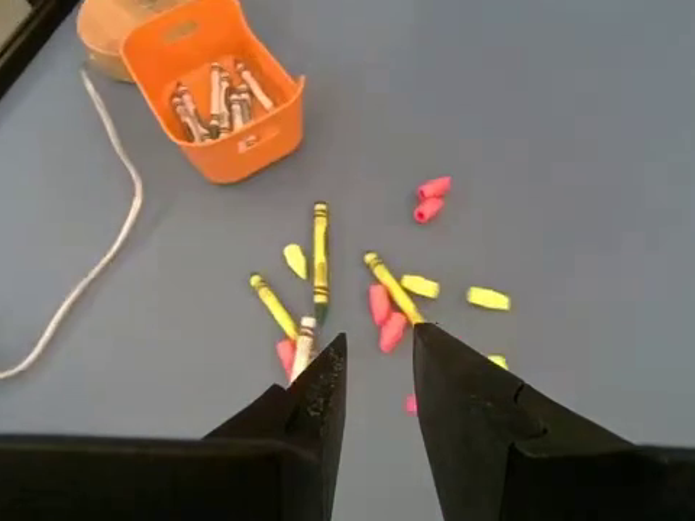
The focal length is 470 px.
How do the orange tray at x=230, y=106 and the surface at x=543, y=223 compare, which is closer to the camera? surface at x=543, y=223
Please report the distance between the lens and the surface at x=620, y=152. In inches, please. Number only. 13.8
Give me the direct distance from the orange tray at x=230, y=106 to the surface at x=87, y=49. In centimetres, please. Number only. 15.4
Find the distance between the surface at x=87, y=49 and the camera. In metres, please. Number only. 0.415
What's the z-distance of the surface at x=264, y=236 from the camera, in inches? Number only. 13.3
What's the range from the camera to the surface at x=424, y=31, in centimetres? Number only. 42.5
